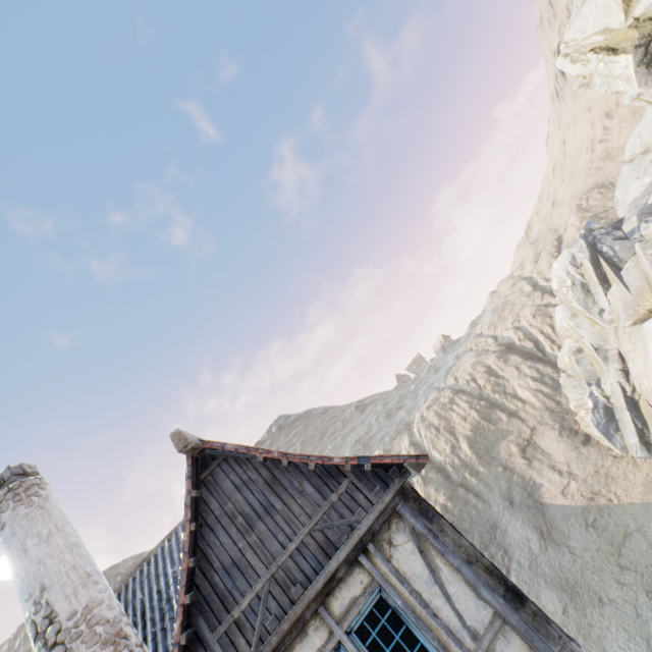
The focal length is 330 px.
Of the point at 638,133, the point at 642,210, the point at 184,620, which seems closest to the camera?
the point at 184,620

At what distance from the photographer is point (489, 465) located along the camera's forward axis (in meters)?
30.3

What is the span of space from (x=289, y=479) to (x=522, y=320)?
43.0 m

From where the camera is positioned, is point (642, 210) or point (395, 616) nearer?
point (395, 616)

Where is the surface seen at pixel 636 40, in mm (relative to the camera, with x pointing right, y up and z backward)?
(18303, 16860, -19234)

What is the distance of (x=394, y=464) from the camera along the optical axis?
5.27 m

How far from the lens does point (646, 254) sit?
69.6 feet

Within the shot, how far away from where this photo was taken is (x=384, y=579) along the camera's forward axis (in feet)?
15.6

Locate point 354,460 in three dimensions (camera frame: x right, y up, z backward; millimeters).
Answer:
(443, -2137, -5160)

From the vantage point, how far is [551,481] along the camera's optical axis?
80.2 ft

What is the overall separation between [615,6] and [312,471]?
3000 cm

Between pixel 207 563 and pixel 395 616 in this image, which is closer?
pixel 395 616

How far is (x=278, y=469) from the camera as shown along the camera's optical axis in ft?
17.9

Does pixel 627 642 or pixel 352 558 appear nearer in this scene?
pixel 352 558

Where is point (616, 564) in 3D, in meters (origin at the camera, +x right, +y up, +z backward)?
(15.36, -12.62, -17.22)

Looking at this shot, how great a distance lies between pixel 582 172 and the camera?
4556 centimetres

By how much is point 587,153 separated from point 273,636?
205ft

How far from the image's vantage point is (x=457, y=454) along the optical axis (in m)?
34.4

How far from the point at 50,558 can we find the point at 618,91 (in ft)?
115

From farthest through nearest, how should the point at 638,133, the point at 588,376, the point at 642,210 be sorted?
1. the point at 638,133
2. the point at 588,376
3. the point at 642,210

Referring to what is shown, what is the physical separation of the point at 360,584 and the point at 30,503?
5.44 meters

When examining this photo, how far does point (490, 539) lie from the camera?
24.8m

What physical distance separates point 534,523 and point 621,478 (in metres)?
6.41
